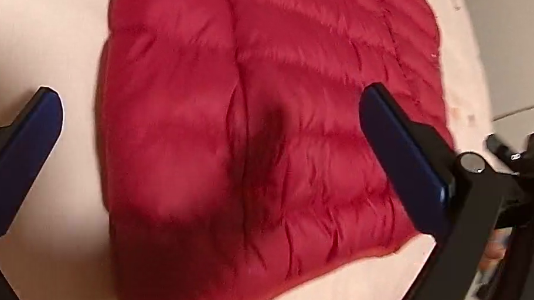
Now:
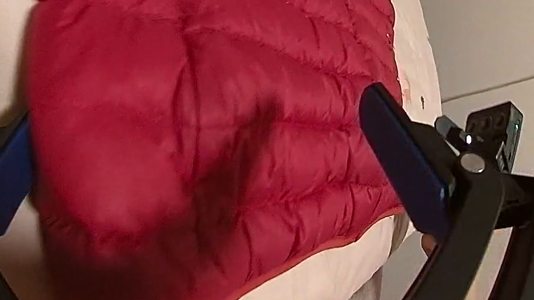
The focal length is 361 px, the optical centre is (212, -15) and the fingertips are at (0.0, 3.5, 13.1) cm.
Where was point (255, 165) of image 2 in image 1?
[297, 173]
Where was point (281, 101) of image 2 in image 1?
[322, 118]
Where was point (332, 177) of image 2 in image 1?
[372, 189]
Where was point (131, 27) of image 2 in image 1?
[191, 57]
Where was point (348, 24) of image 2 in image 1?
[390, 47]
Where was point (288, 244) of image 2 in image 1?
[327, 247]
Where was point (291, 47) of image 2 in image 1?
[334, 70]
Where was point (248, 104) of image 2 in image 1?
[292, 121]
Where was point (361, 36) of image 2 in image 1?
[403, 57]
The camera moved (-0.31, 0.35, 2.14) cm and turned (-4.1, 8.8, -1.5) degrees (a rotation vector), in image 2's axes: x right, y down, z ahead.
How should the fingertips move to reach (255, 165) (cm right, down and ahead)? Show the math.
Same point in image 1: (297, 173)
Lens distortion: too large to triangulate
Estimated depth ≈ 11.8 cm
Right of the camera ≈ 1.5 cm
Down from the camera ≈ 6.5 cm
Offset = (right, down, depth) − fingertips = (1.5, 6.5, 11.8) − (0.0, 3.5, 13.1) = (1.5, 3.0, -1.3) cm
Between the fingers? no
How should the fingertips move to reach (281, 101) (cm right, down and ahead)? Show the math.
Same point in image 1: (322, 118)
Lens distortion: too large to triangulate
Estimated depth ≈ 14.0 cm
Right of the camera ≈ 2.8 cm
Down from the camera ≈ 4.7 cm
Offset = (right, down, depth) − fingertips = (2.8, 4.7, 14.0) − (0.0, 3.5, 13.1) = (2.8, 1.2, 0.9) cm
Between the fingers? maybe
